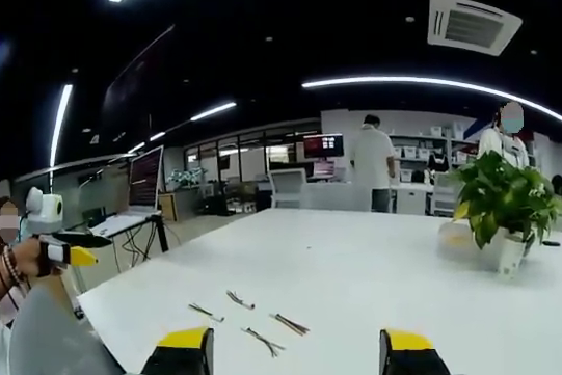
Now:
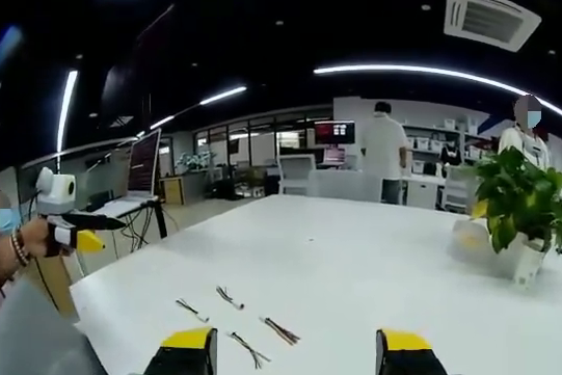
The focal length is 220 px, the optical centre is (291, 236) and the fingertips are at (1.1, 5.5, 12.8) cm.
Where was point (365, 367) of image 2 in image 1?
[368, 359]
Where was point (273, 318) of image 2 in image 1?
[283, 314]
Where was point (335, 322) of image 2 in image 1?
[338, 316]
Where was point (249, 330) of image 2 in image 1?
[261, 326]
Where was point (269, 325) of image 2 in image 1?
[279, 320]
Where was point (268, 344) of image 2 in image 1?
[280, 336]
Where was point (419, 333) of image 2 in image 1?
[420, 333]
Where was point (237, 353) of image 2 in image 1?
[251, 346]
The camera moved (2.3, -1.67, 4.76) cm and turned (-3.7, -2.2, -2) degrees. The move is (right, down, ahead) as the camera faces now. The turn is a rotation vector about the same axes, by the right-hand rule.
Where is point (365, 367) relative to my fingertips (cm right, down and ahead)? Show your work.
Match in image 1: (368, 359)
Lens distortion: too large to triangulate
Depth by eye ~ 23.8 cm
Right of the camera ~ 9.6 cm
Down from the camera ~ 17.1 cm
From the fingertips = (right, down, depth) - fingertips = (9.6, 17.1, 23.8) - (1.1, 5.5, 12.8) = (8.5, 11.6, 11.0) cm
Between the fingers? no
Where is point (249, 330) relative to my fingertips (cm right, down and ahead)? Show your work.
Match in image 1: (261, 326)
Lens distortion: too large to triangulate
Depth by eye ~ 31.5 cm
Right of the camera ~ -6.4 cm
Down from the camera ~ 14.7 cm
From the fingertips = (right, down, depth) - fingertips = (-6.4, 14.7, 31.5) - (1.1, 5.5, 12.8) = (-7.5, 9.2, 18.7) cm
Between the fingers? no
